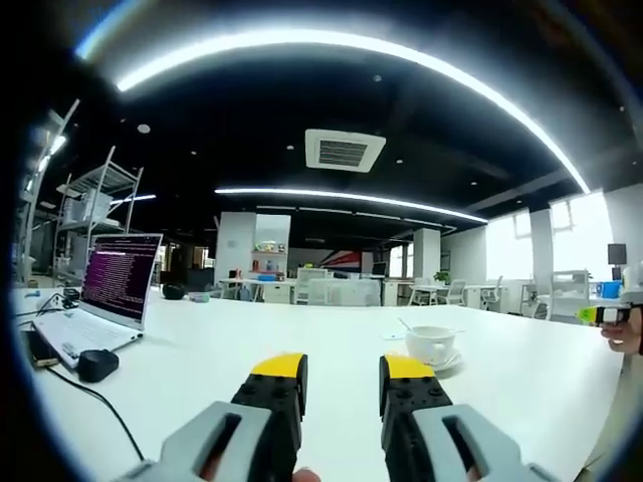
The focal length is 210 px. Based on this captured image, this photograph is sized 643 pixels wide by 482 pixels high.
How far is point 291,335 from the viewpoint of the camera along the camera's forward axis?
1.837 feet

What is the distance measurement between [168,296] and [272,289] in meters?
2.324

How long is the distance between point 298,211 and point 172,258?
3.728m

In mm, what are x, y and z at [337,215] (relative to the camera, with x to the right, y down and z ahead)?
(-23, -1243, 5749)

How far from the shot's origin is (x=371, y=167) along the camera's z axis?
2.818 m

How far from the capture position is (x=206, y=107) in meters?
1.571

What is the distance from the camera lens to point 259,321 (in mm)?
676

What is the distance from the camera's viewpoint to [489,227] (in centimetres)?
489.1

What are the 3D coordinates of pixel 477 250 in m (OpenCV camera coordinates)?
(4.132, -0.302, 5.308)

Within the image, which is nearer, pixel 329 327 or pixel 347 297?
pixel 329 327

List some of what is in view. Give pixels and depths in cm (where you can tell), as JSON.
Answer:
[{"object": "white bench", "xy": [201, 346], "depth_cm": 37.3}, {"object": "laptop", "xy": [105, 306]}, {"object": "spoon", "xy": [403, 326]}]

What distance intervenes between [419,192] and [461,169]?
46.07 inches

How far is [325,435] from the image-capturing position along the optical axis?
0.176 meters

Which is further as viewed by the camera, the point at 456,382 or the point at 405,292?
the point at 405,292

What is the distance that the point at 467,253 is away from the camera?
567.8 centimetres

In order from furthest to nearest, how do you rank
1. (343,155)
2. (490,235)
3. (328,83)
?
(490,235) > (343,155) > (328,83)

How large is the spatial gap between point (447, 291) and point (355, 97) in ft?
12.520

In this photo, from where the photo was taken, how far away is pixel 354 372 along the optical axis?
1.162 ft
